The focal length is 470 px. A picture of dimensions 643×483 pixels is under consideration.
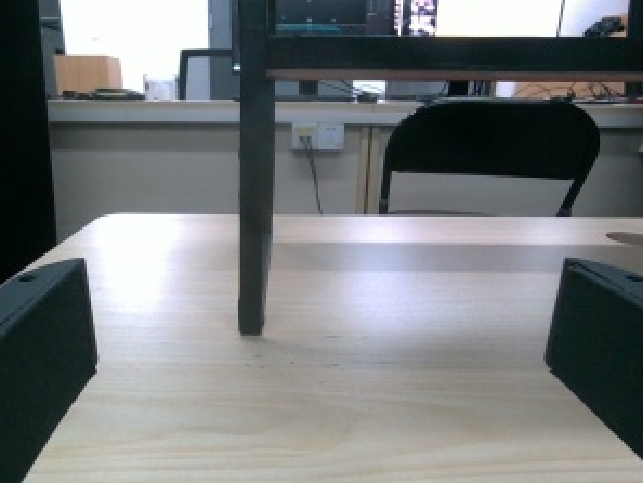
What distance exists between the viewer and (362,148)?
145.0 centimetres

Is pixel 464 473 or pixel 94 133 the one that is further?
pixel 94 133

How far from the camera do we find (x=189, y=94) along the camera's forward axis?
214.3 cm

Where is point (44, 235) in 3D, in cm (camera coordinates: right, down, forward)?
(-74.3, -1.8, 118.9)

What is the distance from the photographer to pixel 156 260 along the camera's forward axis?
1.343 feet

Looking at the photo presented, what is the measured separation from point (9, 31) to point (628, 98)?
1.852 m

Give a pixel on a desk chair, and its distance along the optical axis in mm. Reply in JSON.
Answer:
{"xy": [490, 157], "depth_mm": 1036}

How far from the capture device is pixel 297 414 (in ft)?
0.748

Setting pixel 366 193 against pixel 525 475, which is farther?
pixel 366 193

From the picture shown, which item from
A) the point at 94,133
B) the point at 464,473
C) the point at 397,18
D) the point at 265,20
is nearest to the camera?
the point at 464,473

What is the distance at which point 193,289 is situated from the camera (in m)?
0.358

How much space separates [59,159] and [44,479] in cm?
141.6

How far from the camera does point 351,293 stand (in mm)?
366

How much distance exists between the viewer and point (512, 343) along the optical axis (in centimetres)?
30.8

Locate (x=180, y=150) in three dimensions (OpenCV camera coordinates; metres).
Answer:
(-0.429, -0.277, 1.396)

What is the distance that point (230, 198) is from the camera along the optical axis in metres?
1.445

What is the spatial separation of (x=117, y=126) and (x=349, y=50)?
1270 millimetres

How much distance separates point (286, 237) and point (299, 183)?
97.3cm
